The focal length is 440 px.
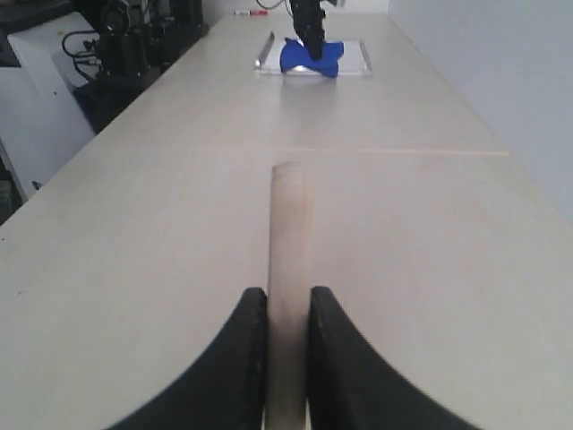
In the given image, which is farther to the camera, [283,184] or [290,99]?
[290,99]

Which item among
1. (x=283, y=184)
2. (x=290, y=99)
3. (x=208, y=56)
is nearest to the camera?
(x=283, y=184)

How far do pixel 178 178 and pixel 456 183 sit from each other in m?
0.405

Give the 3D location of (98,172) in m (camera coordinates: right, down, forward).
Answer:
(-0.282, -0.039, 0.672)

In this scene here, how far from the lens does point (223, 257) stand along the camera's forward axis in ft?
1.626

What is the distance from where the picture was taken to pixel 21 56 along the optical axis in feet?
3.826

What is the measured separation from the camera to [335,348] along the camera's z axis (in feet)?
0.281

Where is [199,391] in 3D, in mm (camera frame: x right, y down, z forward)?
(-14, 31, 71)

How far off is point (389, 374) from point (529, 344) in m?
0.385

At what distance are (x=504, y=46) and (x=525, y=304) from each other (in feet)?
1.676

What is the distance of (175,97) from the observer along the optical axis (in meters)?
0.979

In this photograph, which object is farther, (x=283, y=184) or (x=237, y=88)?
(x=237, y=88)

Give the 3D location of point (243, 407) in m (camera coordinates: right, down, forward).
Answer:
(-0.006, 0.031, 0.067)

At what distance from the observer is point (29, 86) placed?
1.211 m

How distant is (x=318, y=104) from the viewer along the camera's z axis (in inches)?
36.81

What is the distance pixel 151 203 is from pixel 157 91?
1.639 ft

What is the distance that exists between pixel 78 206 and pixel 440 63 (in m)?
0.922

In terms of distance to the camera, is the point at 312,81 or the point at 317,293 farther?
the point at 312,81

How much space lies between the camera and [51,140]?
4.244 feet

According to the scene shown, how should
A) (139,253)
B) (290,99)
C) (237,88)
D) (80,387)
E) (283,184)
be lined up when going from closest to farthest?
(283,184)
(80,387)
(139,253)
(290,99)
(237,88)

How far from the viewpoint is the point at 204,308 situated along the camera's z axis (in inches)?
16.90

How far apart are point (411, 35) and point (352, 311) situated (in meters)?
1.268

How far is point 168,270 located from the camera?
1.569ft
